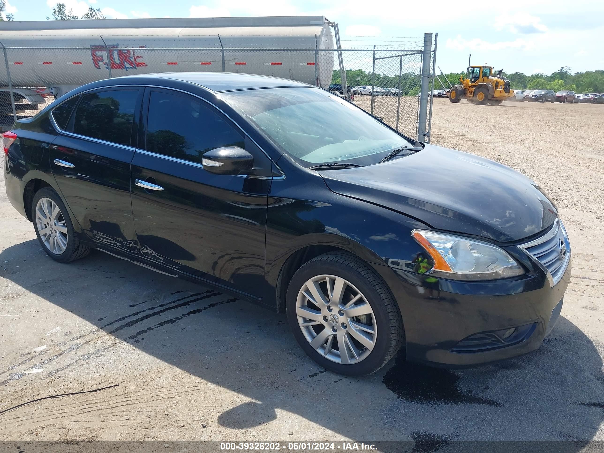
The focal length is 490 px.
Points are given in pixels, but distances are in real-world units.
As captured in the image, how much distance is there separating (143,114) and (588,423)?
3557 millimetres

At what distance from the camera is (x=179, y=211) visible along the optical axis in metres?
3.51

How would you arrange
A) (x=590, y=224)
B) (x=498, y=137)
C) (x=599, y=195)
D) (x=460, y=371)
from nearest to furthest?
(x=460, y=371) < (x=590, y=224) < (x=599, y=195) < (x=498, y=137)

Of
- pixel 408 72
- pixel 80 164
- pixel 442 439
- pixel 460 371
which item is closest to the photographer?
pixel 442 439

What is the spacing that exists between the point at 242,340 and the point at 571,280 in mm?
2992

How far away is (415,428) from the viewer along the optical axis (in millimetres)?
2578

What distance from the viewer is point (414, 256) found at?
262cm

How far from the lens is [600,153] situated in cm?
1305

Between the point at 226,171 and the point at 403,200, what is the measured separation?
1.12m

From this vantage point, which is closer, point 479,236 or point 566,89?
point 479,236

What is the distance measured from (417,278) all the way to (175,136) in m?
2.06

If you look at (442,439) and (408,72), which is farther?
(408,72)

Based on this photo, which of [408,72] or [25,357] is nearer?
[25,357]

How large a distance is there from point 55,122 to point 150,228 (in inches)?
65.3

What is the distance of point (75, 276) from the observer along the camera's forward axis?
456 cm

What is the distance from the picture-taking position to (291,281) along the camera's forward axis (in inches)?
122

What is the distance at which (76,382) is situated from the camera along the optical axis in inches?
118

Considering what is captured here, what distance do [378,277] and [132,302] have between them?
7.37 ft

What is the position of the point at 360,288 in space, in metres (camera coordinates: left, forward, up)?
(-0.33, 2.79, -0.35)

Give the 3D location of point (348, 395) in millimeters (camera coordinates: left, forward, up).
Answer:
(-266, 2859, -979)

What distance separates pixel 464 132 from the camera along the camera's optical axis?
58.6ft

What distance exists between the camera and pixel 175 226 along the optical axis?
3.57m

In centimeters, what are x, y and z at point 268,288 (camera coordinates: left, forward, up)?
(22, 325, -41)
